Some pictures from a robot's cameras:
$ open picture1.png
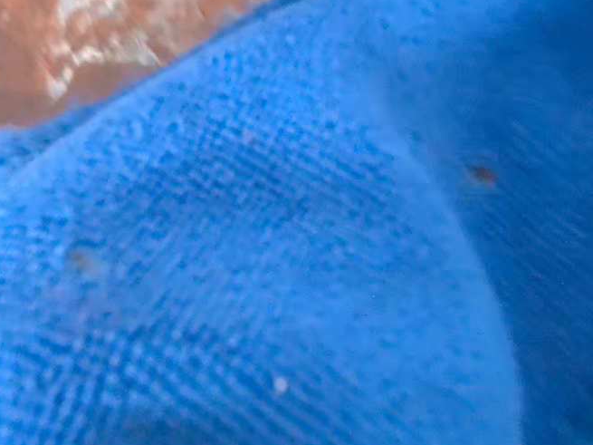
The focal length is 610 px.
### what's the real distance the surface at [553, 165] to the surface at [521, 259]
0.5 inches

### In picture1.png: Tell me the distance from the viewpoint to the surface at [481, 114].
3.2 inches

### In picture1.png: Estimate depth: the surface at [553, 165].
3.3 inches

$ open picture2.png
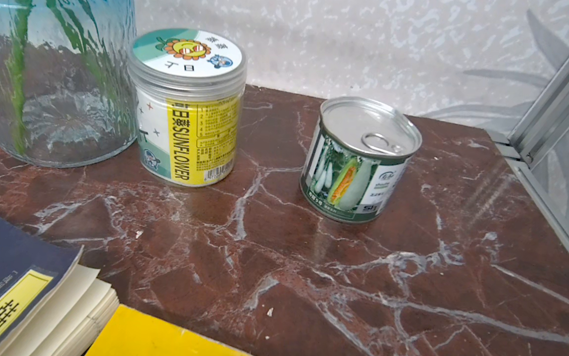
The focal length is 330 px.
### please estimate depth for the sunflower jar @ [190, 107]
8.9 inches

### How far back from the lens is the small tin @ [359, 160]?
9.5 inches

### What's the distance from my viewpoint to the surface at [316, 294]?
8.5 inches

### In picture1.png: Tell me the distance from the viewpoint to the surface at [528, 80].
3.2 inches

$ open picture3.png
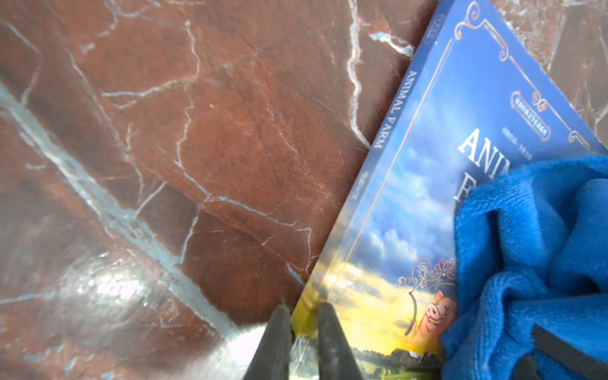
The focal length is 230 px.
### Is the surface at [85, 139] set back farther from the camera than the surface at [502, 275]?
Nope

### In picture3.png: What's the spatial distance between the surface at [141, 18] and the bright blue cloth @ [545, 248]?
8.0 inches

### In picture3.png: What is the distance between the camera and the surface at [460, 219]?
4.6 inches

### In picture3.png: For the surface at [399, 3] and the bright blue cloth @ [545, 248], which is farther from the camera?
The bright blue cloth @ [545, 248]

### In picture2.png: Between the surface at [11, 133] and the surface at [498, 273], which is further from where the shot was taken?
The surface at [498, 273]

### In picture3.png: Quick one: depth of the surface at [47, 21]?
2.5 inches

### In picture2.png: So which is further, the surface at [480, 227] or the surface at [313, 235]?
The surface at [480, 227]

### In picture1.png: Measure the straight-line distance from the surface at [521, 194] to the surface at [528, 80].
0.5 inches

